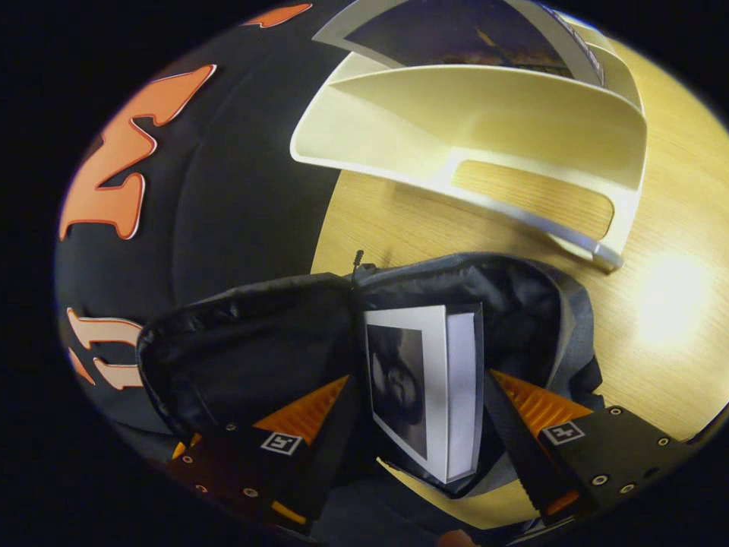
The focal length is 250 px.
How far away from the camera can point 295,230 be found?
578 millimetres

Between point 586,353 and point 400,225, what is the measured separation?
28.7 cm

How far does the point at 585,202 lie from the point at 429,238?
188 mm

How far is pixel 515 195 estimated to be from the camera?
0.190 m

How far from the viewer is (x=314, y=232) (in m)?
0.601

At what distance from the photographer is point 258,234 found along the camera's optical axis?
540 mm

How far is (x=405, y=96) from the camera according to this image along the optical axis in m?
0.152

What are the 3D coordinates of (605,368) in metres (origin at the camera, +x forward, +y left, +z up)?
(0.108, -0.192, -0.091)

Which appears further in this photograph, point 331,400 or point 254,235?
point 254,235

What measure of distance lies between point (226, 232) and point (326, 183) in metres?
0.273

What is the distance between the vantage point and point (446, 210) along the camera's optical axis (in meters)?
0.267

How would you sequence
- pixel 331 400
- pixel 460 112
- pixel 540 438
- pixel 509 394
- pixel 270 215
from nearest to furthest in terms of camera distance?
pixel 540 438, pixel 509 394, pixel 331 400, pixel 460 112, pixel 270 215

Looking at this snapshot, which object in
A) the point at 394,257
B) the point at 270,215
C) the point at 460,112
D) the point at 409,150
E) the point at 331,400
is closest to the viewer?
the point at 331,400

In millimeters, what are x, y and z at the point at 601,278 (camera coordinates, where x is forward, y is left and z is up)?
(123, -185, -3)

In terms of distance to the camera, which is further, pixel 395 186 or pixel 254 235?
pixel 254 235

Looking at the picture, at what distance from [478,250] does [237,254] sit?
1.693 ft

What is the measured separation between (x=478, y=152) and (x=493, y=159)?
0.079 ft

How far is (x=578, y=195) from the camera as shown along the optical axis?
13.7 centimetres

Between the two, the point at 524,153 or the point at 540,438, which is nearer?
the point at 540,438

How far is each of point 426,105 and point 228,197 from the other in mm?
464

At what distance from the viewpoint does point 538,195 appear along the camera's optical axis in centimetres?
17.0

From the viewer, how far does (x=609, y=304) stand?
0.116 m

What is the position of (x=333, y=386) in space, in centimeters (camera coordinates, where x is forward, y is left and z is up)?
(13.2, 2.1, -7.7)
